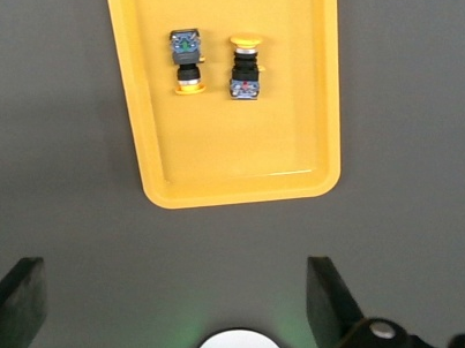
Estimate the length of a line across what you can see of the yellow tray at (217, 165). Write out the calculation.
Physical span ≈ 26.6 cm
Opposite edges: (123, 86), (338, 63)
Span in pixels = sqrt((338 - 123)^2 + (86 - 63)^2) = 216 px
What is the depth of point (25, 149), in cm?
63.2
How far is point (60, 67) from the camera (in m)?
0.588
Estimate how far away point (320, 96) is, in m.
0.574
